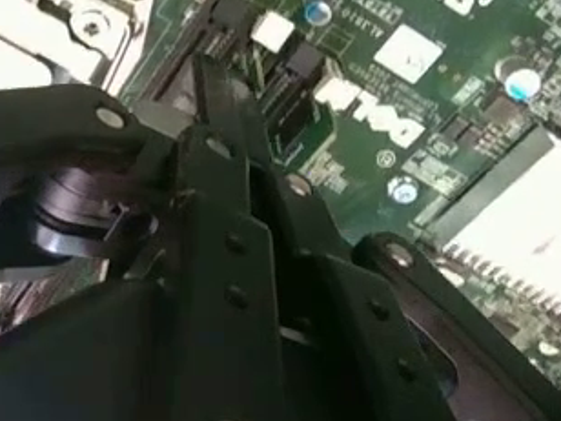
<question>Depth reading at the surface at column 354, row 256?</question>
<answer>12.8 cm</answer>
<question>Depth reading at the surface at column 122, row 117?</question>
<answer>12.3 cm</answer>
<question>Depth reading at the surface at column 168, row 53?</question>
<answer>18.0 cm</answer>
